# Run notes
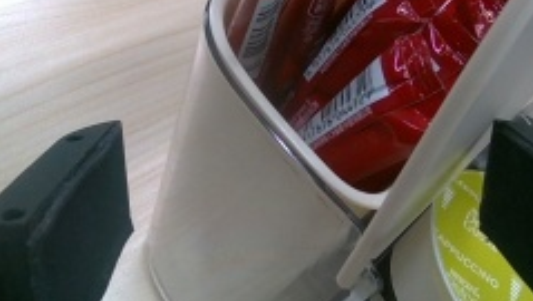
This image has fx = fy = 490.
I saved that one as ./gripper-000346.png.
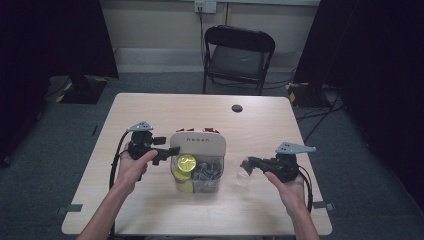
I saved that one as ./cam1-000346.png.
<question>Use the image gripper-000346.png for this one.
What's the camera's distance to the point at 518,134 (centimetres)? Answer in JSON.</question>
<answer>{"result_cm": 8.2}</answer>
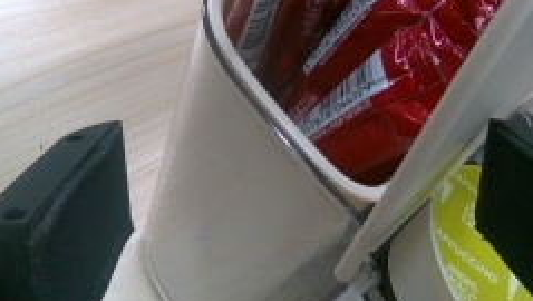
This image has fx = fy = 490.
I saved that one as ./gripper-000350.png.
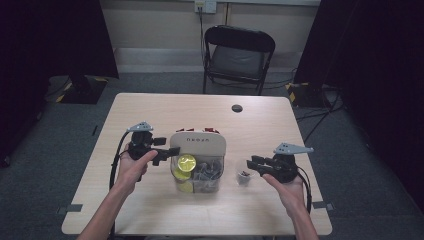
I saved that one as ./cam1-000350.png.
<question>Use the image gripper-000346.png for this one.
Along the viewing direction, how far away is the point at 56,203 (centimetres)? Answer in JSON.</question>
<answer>{"result_cm": 7.1}</answer>
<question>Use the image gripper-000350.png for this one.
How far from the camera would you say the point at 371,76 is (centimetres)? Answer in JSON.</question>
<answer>{"result_cm": 11.2}</answer>
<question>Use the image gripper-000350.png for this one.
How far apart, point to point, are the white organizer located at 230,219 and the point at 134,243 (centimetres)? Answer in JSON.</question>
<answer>{"result_cm": 9.7}</answer>
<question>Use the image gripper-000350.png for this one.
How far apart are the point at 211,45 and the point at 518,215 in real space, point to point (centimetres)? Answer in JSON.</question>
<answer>{"result_cm": 7.1}</answer>
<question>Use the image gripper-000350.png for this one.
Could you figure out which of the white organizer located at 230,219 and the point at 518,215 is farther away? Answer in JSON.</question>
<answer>{"result": "white organizer located at 230,219"}</answer>
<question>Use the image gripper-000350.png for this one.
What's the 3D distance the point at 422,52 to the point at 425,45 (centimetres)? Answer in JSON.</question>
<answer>{"result_cm": 0.2}</answer>
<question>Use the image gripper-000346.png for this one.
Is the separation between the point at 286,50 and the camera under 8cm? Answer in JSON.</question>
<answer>{"result": false}</answer>
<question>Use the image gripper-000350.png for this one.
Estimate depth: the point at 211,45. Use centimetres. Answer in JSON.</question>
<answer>{"result_cm": 11.1}</answer>
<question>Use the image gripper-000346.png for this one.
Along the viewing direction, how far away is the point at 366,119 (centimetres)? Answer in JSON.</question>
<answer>{"result_cm": 11.4}</answer>
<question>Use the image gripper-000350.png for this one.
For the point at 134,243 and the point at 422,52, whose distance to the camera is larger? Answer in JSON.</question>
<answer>{"result": "point at 134,243"}</answer>
